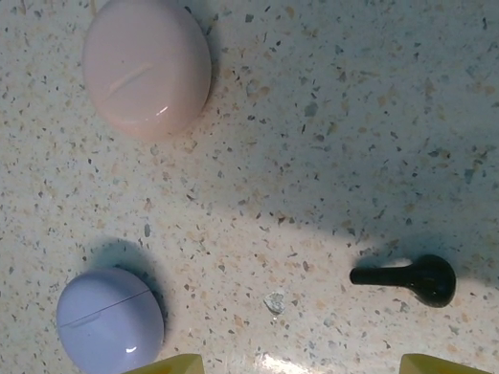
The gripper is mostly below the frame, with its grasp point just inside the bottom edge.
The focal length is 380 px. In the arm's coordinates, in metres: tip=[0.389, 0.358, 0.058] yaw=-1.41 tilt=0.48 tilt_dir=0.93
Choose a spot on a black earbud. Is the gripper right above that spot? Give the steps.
Black earbud: at (409, 279)
Where the gripper would land: (342, 315)
Offset right in the image ~ 0.023 m
Offset up in the image ~ 0.016 m
Image right, in the arm's axes = (cos(yaw), sin(yaw)) = (cos(-1.41), sin(-1.41)) = (0.160, -0.987)
Image up, in the arm's axes = (-sin(yaw), cos(yaw)) = (0.987, 0.160)
Move = offset right * image right + offset up * image up = 0.023 * (0.160, -0.987) + 0.016 * (0.987, 0.160) = (0.019, -0.020) m
Goal = tip + move = (0.389, 0.358) + (0.019, -0.020) = (0.408, 0.338) m
Distance to move = sqrt(0.019**2 + (-0.020)**2) = 0.028 m
Lined up (within 0.02 m)? 0.028 >= 0.02, so no
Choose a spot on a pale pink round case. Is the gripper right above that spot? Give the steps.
Pale pink round case: at (147, 68)
Where the gripper would land: (342, 315)
Offset right in the image ~ -0.060 m
Offset up in the image ~ 0.086 m
Image right, in the arm's axes = (cos(yaw), sin(yaw)) = (cos(-1.41), sin(-1.41)) = (0.160, -0.987)
Image up, in the arm's axes = (-sin(yaw), cos(yaw)) = (0.987, 0.160)
Move = offset right * image right + offset up * image up = -0.060 * (0.160, -0.987) + 0.086 * (0.987, 0.160) = (0.075, 0.073) m
Goal = tip + move = (0.389, 0.358) + (0.075, 0.073) = (0.464, 0.431) m
Distance to move = sqrt(0.075**2 + 0.073**2) = 0.105 m
Lined up (within 0.02 m)? 0.105 >= 0.02, so no
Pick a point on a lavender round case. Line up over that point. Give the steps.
Lavender round case: at (110, 322)
Where the gripper would land: (342, 315)
Offset right in the image ~ -0.088 m
Offset up in the image ~ -0.006 m
Image right, in the arm's axes = (cos(yaw), sin(yaw)) = (cos(-1.41), sin(-1.41)) = (0.160, -0.987)
Image up, in the arm's axes = (-sin(yaw), cos(yaw)) = (0.987, 0.160)
Move = offset right * image right + offset up * image up = -0.088 * (0.160, -0.987) + (-0.006) * (0.987, 0.160) = (-0.020, 0.086) m
Goal = tip + move = (0.389, 0.358) + (-0.020, 0.086) = (0.369, 0.444) m
Distance to move = sqrt((-0.020)**2 + 0.086**2) = 0.088 m
Lined up before the move (within 0.02 m)? 0.088 >= 0.02, so no
